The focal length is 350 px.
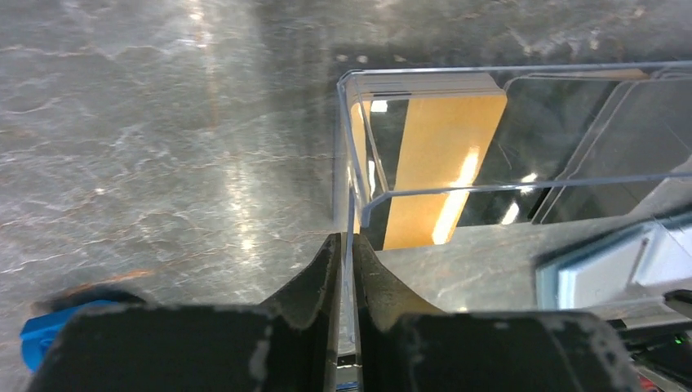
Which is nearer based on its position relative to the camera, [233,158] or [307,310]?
[307,310]

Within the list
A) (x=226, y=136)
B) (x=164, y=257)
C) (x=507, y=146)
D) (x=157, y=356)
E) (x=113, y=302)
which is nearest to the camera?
(x=157, y=356)

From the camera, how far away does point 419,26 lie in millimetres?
119

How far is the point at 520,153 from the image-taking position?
0.538 ft

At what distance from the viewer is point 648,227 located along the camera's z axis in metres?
0.240

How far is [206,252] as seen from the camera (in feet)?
0.626

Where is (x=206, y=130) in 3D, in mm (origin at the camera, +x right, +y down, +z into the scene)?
(-56, -26, 135)

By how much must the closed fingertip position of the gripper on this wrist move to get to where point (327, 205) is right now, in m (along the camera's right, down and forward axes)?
(-0.010, -0.014, 0.028)

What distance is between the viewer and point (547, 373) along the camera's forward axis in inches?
1.17

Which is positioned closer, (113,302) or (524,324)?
(524,324)

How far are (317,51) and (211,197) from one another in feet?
0.274

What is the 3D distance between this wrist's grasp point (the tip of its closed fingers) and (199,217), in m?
0.075

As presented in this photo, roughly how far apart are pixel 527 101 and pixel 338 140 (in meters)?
0.080

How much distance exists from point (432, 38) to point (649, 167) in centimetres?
15.6

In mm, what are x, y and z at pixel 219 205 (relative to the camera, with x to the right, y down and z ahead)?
(-63, 4, 166)

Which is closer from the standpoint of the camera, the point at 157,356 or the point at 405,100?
the point at 157,356

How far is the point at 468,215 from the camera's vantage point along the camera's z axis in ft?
0.649

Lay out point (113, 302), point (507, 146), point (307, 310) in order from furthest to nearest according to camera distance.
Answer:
point (113, 302), point (507, 146), point (307, 310)

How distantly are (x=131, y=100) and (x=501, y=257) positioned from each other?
0.762 ft

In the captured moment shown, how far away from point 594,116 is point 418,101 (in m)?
0.089

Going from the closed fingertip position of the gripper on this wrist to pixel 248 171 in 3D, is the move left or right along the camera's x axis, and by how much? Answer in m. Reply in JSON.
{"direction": "left", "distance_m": 0.043}

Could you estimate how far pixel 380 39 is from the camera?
0.394ft

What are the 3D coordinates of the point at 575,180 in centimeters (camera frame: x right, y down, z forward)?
(11.9, -0.9, 18.7)

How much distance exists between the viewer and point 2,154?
5.09 inches

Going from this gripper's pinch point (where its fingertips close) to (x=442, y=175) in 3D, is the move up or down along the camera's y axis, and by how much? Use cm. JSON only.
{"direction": "up", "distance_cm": 2.9}

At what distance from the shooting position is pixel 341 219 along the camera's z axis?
18.8 cm

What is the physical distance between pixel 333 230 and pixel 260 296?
0.080 metres
